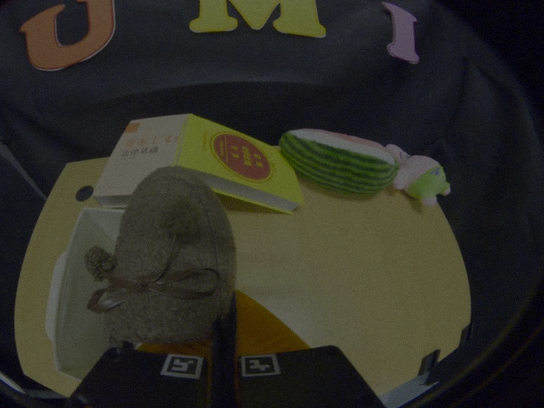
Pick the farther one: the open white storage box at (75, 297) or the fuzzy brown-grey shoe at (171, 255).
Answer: the open white storage box
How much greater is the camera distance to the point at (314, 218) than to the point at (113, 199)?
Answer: ~155 mm
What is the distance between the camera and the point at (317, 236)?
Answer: ~451 mm
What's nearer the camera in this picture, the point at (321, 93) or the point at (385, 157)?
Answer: the point at (385, 157)
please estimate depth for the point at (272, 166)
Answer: ~468 mm
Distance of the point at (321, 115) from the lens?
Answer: ~649 mm
